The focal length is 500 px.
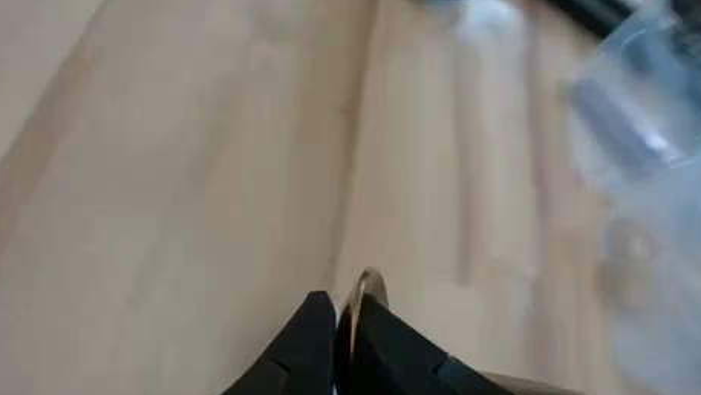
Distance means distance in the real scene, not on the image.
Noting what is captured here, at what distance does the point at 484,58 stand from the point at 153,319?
1.011 ft

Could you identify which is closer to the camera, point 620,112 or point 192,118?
point 192,118

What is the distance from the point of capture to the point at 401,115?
0.983 feet

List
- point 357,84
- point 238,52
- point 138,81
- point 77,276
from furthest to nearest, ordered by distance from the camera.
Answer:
point 357,84 → point 238,52 → point 138,81 → point 77,276

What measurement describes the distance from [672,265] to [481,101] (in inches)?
7.64

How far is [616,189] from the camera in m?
0.400

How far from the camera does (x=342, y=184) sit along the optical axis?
0.818 feet

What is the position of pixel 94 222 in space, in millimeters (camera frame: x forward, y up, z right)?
(173, -9, -94)

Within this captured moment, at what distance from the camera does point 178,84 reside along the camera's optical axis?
0.727 ft

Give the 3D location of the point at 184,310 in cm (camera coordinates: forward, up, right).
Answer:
(17.7, -4.2, -6.2)

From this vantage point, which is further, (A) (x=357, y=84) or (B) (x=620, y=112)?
(B) (x=620, y=112)

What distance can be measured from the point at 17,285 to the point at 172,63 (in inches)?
4.74

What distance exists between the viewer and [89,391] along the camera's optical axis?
148 mm

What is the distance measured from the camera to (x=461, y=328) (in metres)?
0.250

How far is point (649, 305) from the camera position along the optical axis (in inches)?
13.84

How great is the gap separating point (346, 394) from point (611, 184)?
0.367m

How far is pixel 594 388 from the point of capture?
0.935 ft

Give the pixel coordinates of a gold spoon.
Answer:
[360, 288]
